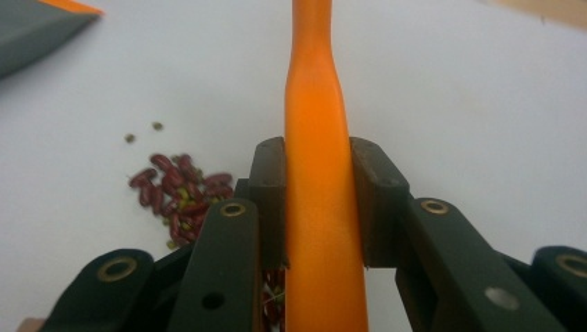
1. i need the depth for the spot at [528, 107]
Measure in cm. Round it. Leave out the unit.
23
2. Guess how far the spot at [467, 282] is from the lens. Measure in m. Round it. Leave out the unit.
0.05
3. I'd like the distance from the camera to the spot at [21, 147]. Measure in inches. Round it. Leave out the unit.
7
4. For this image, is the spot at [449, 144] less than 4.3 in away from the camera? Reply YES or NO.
NO
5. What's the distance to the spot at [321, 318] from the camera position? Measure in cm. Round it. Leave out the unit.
7
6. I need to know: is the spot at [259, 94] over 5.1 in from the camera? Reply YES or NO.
YES
